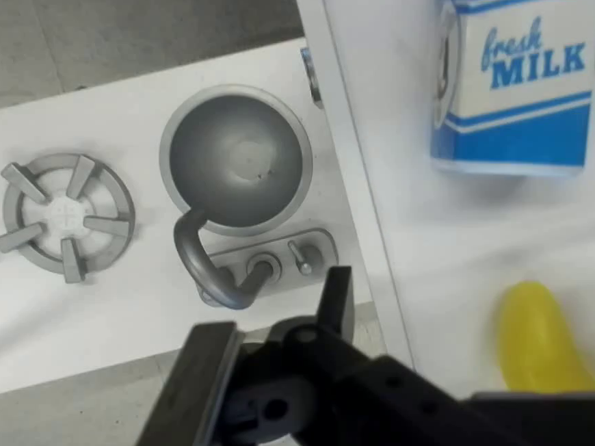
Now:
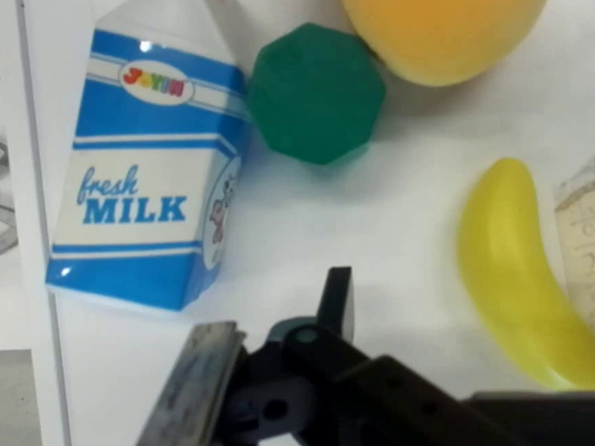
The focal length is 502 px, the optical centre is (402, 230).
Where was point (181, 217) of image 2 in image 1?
[581, 65]
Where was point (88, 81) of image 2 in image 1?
out of view
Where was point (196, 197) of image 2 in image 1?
[592, 42]
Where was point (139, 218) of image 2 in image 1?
[545, 73]
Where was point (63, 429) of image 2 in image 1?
[408, 340]
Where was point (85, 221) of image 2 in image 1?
[493, 86]
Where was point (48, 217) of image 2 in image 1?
[362, 130]
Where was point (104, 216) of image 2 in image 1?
[512, 77]
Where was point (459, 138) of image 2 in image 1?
out of view
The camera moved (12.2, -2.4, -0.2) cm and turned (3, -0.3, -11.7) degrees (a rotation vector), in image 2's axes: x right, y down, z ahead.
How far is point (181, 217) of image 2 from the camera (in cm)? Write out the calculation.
Match in image 1: (581, 65)
Lens distortion: small
Corrected for the turn = (581, 65) rotated by (-3, 0.3, 11.7) degrees = (608, 132)
Shift in x = 608 - 181 = 427 px
Pixels from centre = 608 - 402 = 206 px
Depth = (focal length * move right - pixels from centre * move ahead) / shift = (502 * 12.2 - 206 * (-0.2)) / 427 = (6124.4 - (-41.2)) / 427 = 6165.6 / 427 = 14.4 cm
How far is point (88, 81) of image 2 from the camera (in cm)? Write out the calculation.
Match in image 1: out of view, so can't triangulate
Depth by eye: about 13.8 cm
